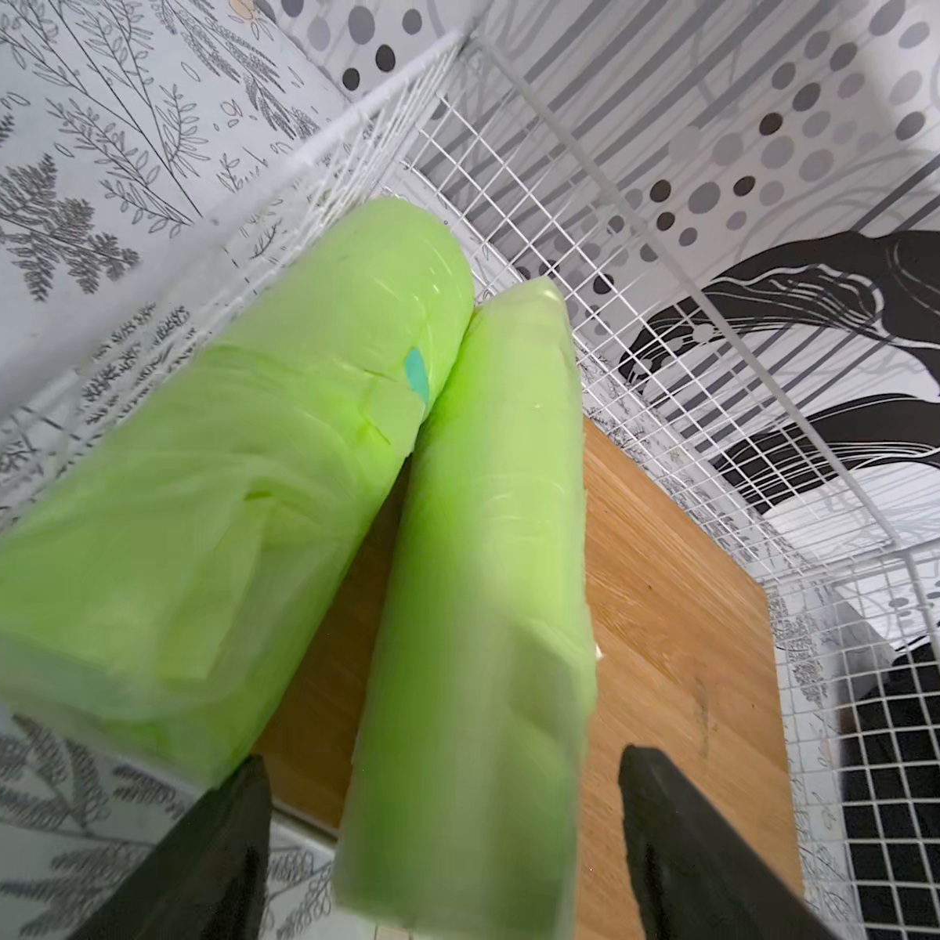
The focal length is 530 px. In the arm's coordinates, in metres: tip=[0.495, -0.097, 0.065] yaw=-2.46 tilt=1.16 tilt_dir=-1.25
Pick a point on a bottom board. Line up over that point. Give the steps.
Bottom board: pixel (672, 587)
Going straight down, the gripper lands at: (442, 771)
Error right in the image: about 0.166 m
Error up in the image: about 0.081 m
Image right, in the arm's axes = (cos(yaw), sin(yaw)) = (cos(-2.46), sin(-2.46)) = (-0.777, -0.630)
Image up, in the arm's axes = (-sin(yaw), cos(yaw)) = (0.630, -0.777)
Move = error right * image right + error up * image up = 0.166 * (-0.777, -0.630) + 0.081 * (0.630, -0.777) = (-0.078, -0.168) m
Target = tip + move = (0.495, -0.097) + (-0.078, -0.168) = (0.417, -0.265) m
Distance to move = sqrt((-0.078)^2 + (-0.168)^2) = 0.185 m
Lined up before the move (within 0.02 m)? 0.185 >= 0.02, so no
